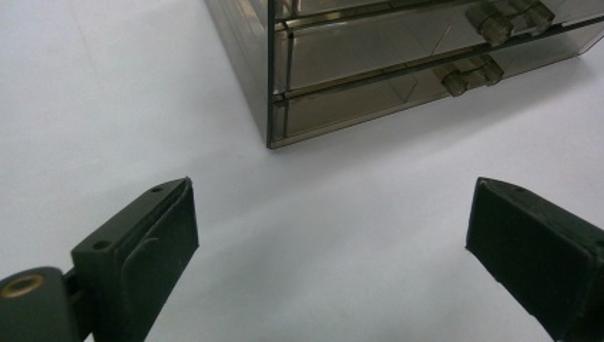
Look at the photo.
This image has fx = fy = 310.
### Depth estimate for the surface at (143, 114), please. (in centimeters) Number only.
15.6

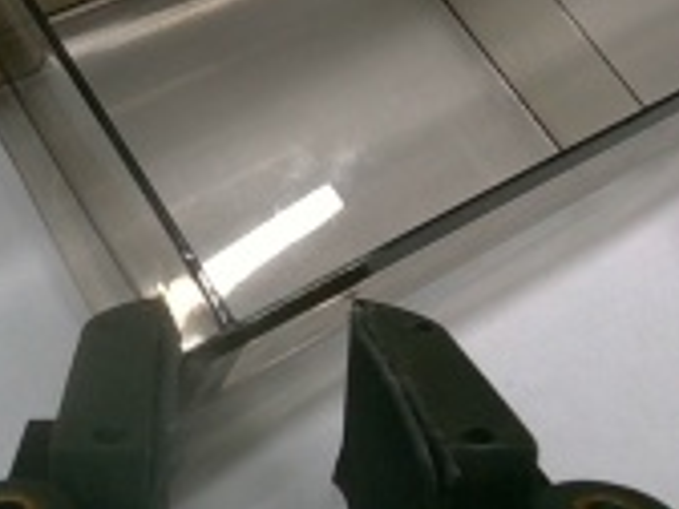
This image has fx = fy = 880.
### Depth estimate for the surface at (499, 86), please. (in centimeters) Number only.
16.1

